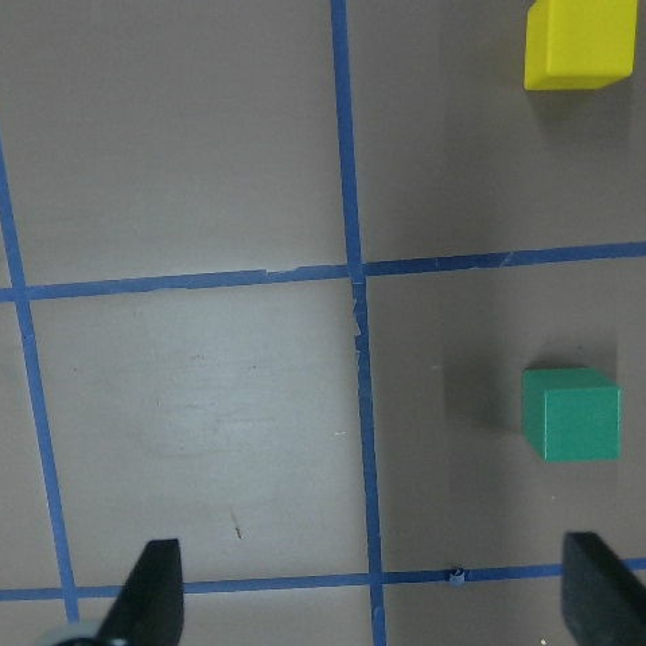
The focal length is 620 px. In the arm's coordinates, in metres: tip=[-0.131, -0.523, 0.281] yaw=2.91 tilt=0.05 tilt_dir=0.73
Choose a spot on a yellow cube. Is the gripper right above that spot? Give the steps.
Yellow cube: pixel (579, 39)
Spot straight below the gripper: (349, 345)
Gap right in the picture ≈ 0.133 m
Gap up in the picture ≈ 0.186 m
Picture right, in the arm's axes = (cos(yaw), sin(yaw)) = (cos(2.91), sin(2.91)) = (-0.973, 0.230)
Picture up, in the arm's axes = (-sin(yaw), cos(yaw)) = (-0.230, -0.973)
Move = gap right × picture right + gap up × picture up = 0.133 × (-0.973, 0.230) + 0.186 × (-0.230, -0.973) = (-0.172, -0.150) m
Goal = tip + move = (-0.131, -0.523) + (-0.172, -0.150) = (-0.303, -0.673) m
Distance to move = √((-0.172)² + (-0.150)²) = 0.228 m
Lined up (within 0.02 m)? 0.228 ≥ 0.02, so no
